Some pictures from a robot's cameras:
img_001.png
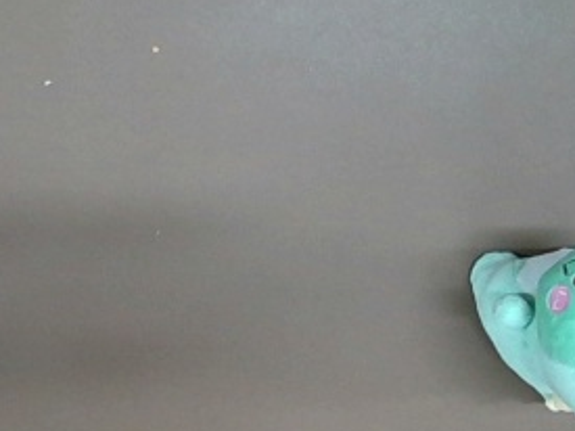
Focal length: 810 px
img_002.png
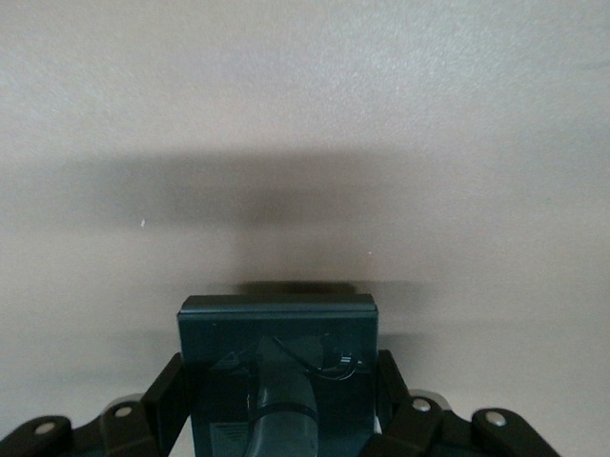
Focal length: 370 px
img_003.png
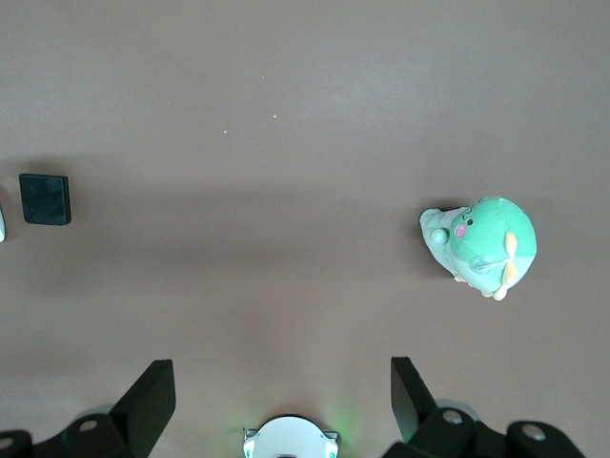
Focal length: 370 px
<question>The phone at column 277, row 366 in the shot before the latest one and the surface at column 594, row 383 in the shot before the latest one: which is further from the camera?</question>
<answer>The surface at column 594, row 383 in the shot before the latest one.</answer>
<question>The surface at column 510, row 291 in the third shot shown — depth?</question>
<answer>0.649 m.</answer>
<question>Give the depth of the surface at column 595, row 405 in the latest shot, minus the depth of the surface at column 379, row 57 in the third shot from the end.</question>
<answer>0.096 m.</answer>
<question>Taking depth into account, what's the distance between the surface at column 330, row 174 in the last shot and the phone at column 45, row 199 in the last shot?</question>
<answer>0.475 m.</answer>
